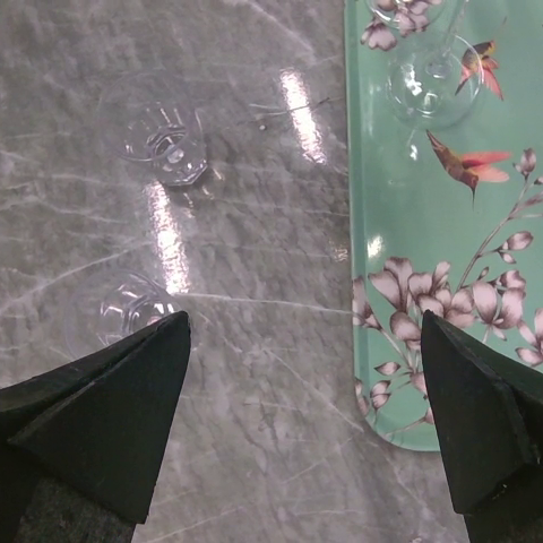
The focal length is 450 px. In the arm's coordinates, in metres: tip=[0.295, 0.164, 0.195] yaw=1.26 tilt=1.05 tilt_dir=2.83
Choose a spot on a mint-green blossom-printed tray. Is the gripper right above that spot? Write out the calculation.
Mint-green blossom-printed tray: pixel (525, 265)
Spot straight below the gripper: (312, 336)
Offset right in the image ~ 0.161 m
Offset up in the image ~ 0.053 m
Image right, in the arm's axes = (cos(yaw), sin(yaw)) = (cos(1.26), sin(1.26)) = (0.306, 0.952)
Image up, in the arm's axes = (-sin(yaw), cos(yaw)) = (-0.952, 0.306)
Move = offset right * image right + offset up * image up = 0.161 * (0.306, 0.952) + 0.053 * (-0.952, 0.306) = (-0.001, 0.169) m
Goal = tip + move = (0.295, 0.164) + (-0.001, 0.169) = (0.294, 0.333) m
Length of the move = sqrt((-0.001)**2 + 0.169**2) = 0.169 m
Lined up (within 0.02 m)? 0.169 >= 0.02, so no
